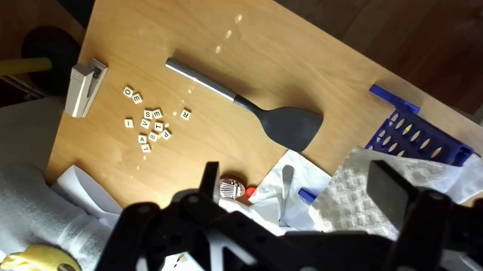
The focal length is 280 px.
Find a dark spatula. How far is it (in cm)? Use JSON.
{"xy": [288, 126], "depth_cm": 55.5}
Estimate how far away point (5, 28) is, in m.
1.471
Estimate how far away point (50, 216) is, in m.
0.661
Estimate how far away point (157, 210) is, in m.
0.108
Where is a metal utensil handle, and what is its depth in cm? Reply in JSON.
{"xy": [288, 177], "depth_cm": 61.7}
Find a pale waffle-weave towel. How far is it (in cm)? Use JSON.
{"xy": [351, 196], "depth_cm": 38.3}
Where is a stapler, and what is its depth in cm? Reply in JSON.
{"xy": [83, 89], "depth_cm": 58.1}
